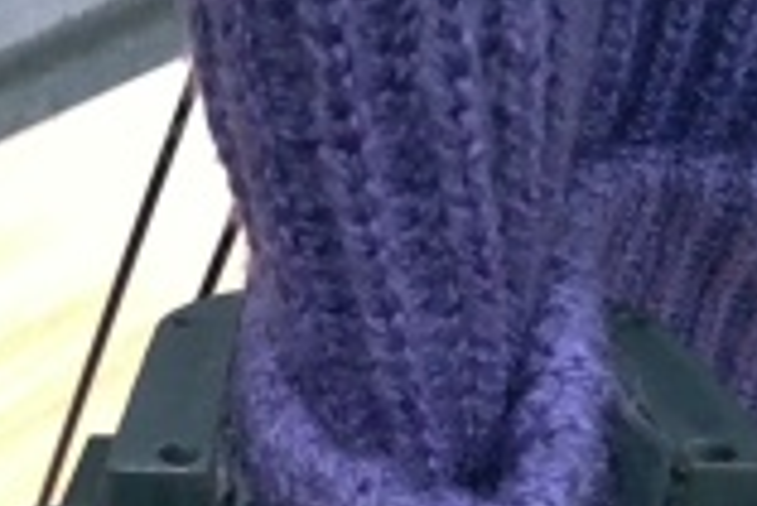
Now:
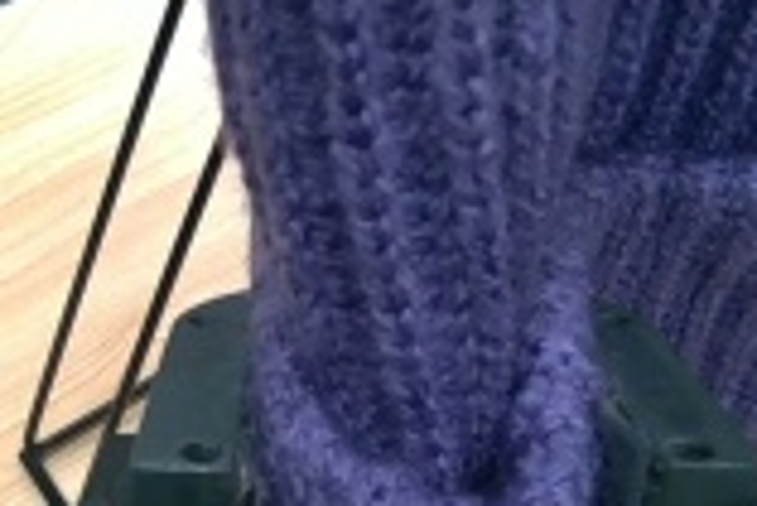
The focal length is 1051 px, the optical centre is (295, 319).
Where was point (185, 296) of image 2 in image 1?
hidden
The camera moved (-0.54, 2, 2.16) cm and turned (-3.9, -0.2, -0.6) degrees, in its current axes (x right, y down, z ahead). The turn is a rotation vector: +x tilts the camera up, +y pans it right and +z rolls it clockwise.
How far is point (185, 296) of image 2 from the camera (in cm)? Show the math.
Same point in image 1: hidden, so can't triangulate
Estimated depth ≈ 33.9 cm
